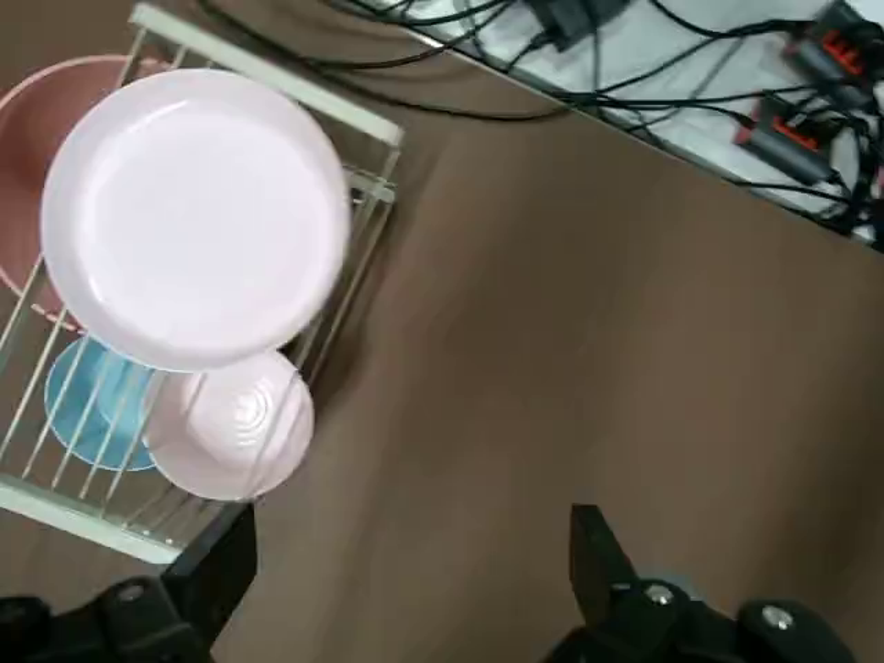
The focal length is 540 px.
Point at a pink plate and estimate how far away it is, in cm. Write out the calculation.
Location: (234, 420)
Endpoints: (146, 446), (313, 416)
Size in pixels = √((313 − 146)² + (446 − 416)²) = 170 px
Actual size ≈ 12.1 cm
Depth = focal length × actual size / size in pixels = 540 × 12.1 / 170 = 38.4 cm
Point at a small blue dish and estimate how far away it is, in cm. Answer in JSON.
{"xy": [93, 401], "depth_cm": 41.9}
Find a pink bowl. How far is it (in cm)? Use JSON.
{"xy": [26, 166], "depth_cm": 38.9}
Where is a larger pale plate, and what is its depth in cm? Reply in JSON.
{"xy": [194, 223], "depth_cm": 33.7}
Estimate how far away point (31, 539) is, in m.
0.496
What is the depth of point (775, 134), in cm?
54.2
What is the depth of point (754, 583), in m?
0.570
